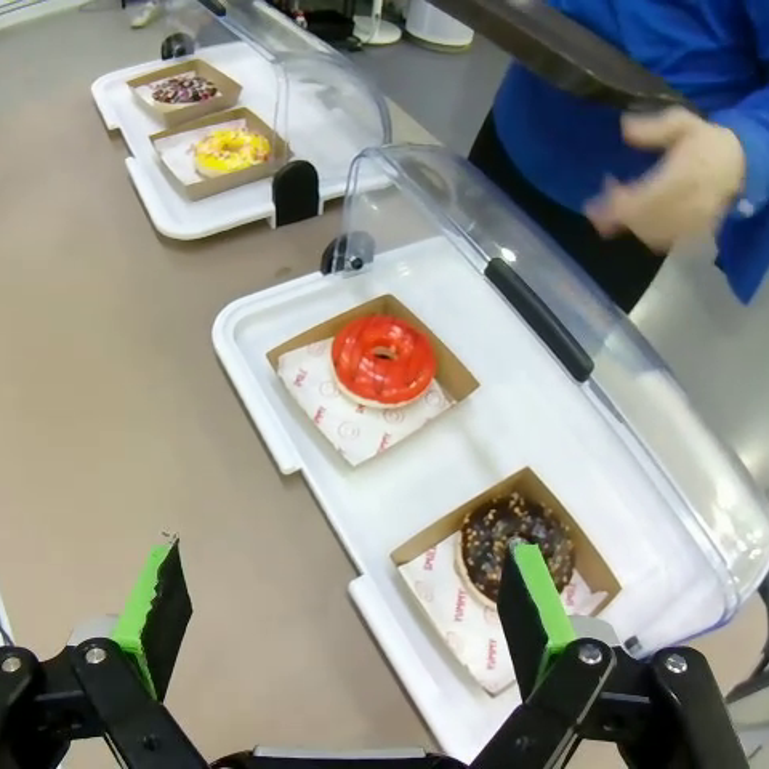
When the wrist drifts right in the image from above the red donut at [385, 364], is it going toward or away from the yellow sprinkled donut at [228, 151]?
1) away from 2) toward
1
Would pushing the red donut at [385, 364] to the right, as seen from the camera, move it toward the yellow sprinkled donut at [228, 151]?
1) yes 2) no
2
